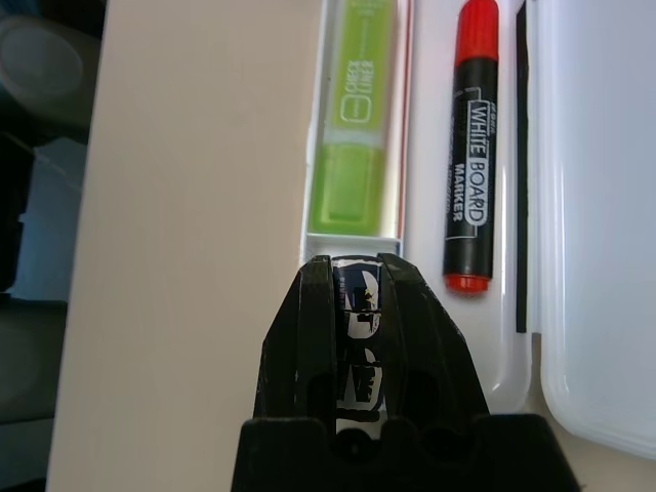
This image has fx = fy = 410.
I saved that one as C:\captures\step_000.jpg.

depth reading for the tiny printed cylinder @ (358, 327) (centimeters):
11.2
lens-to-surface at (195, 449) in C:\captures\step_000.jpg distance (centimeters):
15.3
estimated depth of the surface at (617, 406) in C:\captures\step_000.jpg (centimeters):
11.7
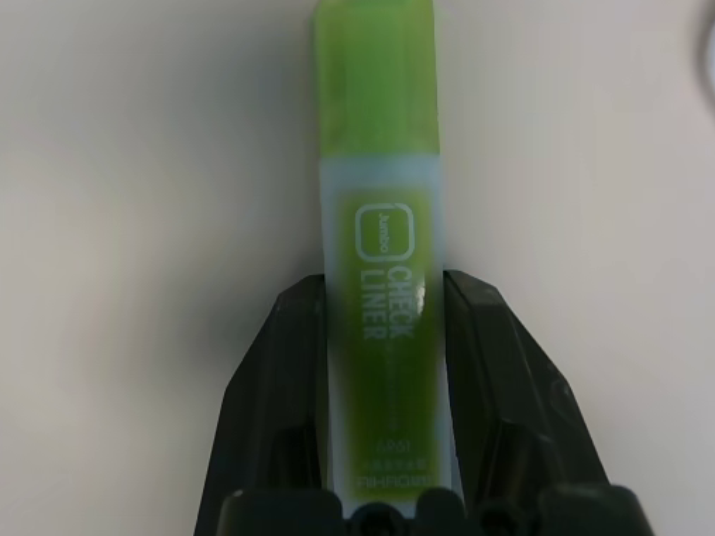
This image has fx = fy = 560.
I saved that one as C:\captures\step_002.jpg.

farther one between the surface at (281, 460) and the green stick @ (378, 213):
green stick @ (378, 213)
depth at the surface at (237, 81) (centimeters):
12.2
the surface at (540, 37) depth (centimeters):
12.3
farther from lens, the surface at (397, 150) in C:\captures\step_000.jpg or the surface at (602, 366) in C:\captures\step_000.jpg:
surface at (397, 150) in C:\captures\step_000.jpg
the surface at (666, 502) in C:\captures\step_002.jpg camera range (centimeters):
12.6
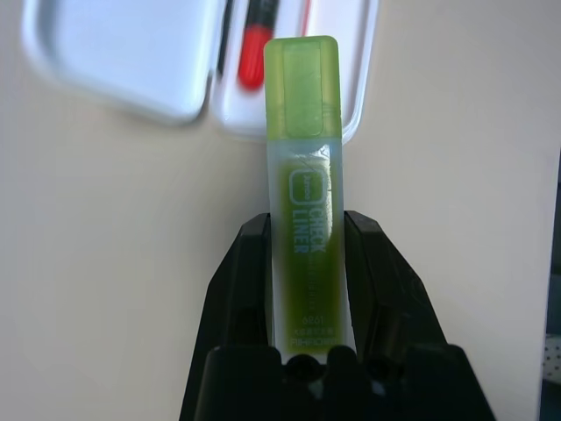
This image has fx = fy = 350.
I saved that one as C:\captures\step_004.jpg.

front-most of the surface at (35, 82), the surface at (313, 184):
surface at (313, 184)
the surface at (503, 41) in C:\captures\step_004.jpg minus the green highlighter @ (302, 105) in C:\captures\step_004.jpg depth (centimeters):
7.6
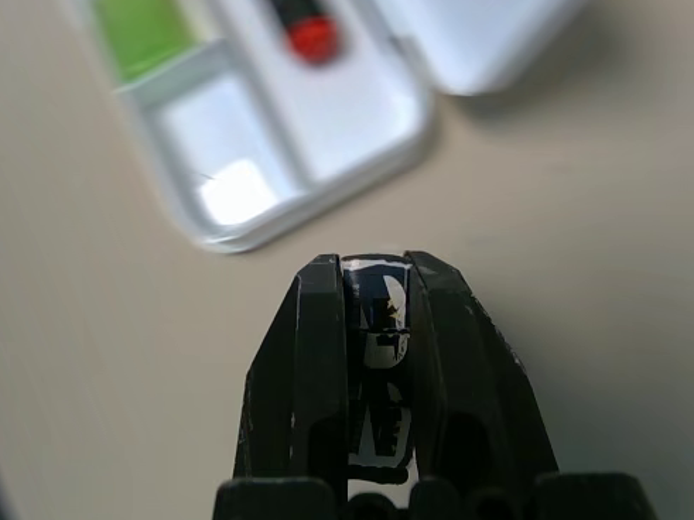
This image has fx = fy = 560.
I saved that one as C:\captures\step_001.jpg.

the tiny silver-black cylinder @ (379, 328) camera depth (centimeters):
11.1
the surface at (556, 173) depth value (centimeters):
17.3
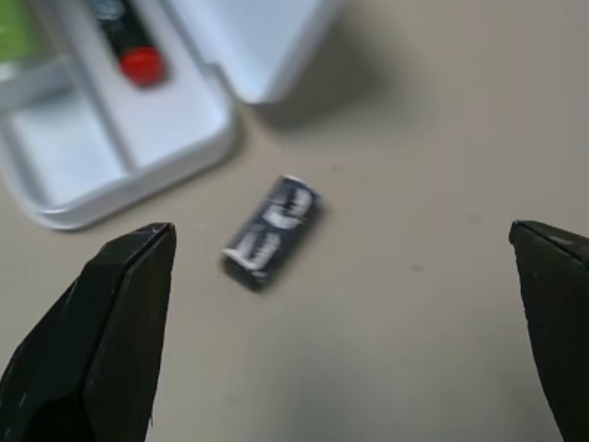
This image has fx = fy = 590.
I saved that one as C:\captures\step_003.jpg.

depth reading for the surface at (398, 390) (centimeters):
20.1
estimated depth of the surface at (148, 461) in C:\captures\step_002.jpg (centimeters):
12.4
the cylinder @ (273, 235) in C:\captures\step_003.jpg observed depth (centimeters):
21.3
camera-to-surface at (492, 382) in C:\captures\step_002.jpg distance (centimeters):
8.7
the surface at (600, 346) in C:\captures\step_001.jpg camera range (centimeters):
16.5
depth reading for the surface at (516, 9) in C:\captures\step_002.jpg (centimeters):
12.3
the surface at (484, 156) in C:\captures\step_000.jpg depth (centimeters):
15.0
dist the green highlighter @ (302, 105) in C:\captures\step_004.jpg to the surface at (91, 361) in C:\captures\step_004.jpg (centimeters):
20.7
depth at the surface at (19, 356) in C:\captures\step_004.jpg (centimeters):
22.3
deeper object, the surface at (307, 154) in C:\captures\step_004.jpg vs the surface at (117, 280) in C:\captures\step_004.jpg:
surface at (117, 280) in C:\captures\step_004.jpg
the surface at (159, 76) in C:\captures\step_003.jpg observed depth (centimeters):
23.8
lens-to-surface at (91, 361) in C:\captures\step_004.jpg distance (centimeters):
21.5
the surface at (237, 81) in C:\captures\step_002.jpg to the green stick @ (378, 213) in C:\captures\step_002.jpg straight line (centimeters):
4.4
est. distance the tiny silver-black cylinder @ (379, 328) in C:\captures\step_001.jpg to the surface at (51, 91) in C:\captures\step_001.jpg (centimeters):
15.9
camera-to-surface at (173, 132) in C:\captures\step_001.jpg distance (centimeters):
18.4
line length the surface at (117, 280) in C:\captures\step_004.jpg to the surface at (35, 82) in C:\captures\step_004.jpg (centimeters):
14.4
